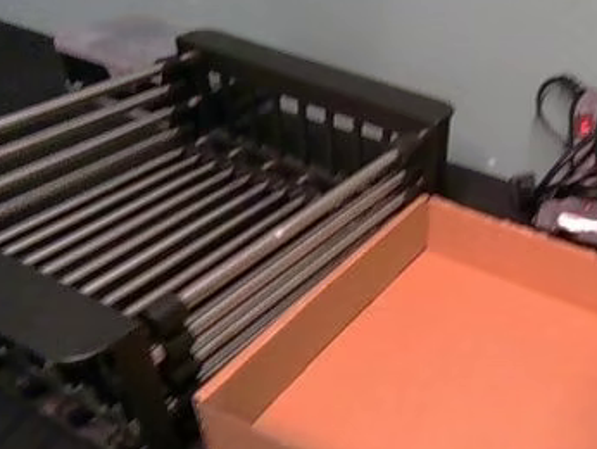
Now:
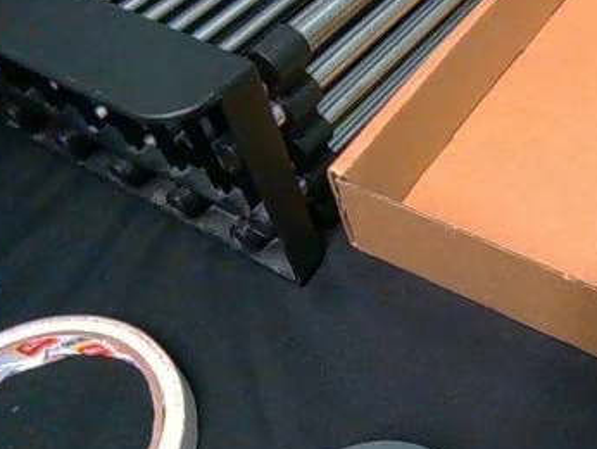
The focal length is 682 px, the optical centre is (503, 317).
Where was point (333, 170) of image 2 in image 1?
[197, 396]
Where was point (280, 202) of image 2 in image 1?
[150, 421]
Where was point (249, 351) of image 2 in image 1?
out of view
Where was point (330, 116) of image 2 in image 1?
[200, 355]
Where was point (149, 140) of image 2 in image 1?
[49, 364]
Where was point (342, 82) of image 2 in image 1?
[213, 331]
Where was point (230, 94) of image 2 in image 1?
[119, 344]
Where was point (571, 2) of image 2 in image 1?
[415, 266]
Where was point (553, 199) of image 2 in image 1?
[377, 421]
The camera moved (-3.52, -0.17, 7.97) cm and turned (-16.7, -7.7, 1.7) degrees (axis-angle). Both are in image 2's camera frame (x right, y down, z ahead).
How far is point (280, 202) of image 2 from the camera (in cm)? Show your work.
Same point in image 1: (150, 421)
Lens distortion: small
With the camera's turn undone = (150, 421) rotated by (16.7, 7.7, -1.7) degrees = (261, 229)
Shift in y = 229 - 202 = 27 px
Pixels from centre = 229 - 317 = -88 px
Depth = (focal length * move down - pixels from centre * move ahead) / shift = (682 * (-0.17) - (-88) * 7.97) / 27 = (-115.94 - (-701.36)) / 27 = 585.42 / 27 = 21.7 cm
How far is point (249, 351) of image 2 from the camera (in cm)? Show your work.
Same point in image 1: out of view, so can't triangulate
Depth by eye ≈ 23.1 cm
